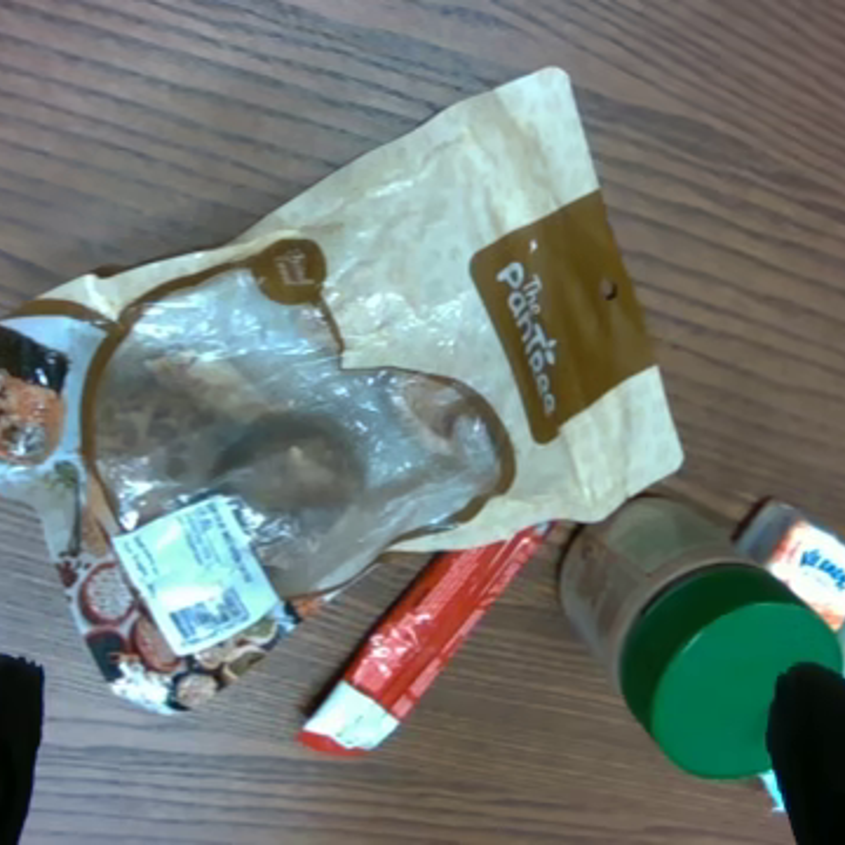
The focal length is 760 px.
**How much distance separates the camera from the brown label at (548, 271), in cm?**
25.6

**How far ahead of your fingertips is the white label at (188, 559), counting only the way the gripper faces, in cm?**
13.3

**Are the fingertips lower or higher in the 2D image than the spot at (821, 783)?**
higher

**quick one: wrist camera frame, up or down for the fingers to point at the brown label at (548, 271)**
up

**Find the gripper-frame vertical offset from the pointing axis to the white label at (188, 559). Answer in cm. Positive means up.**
-7.3

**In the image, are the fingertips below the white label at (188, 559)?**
yes

